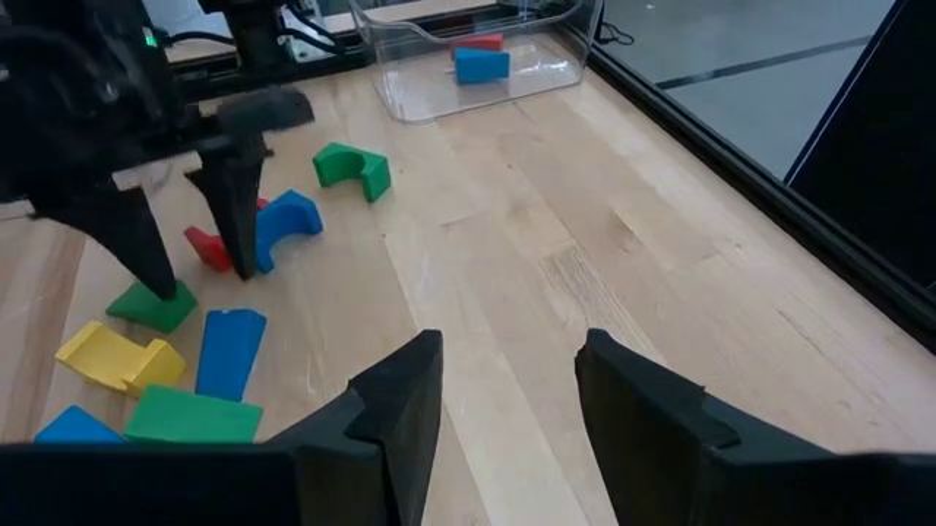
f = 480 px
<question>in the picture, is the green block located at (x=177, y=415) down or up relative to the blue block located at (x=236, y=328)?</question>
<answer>Down</answer>
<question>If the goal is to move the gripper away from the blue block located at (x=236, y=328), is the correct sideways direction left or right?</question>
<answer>Right</answer>
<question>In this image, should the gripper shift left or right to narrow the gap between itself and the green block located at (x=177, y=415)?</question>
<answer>Left</answer>
